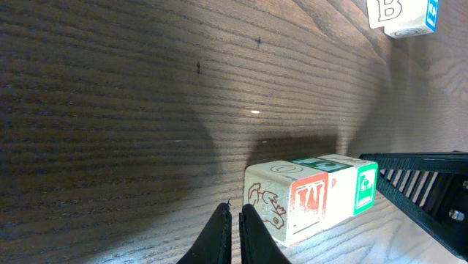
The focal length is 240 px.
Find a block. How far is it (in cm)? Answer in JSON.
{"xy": [285, 185], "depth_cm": 10.2}
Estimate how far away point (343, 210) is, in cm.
13.0
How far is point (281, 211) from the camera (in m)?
0.104
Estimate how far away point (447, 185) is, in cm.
15.4
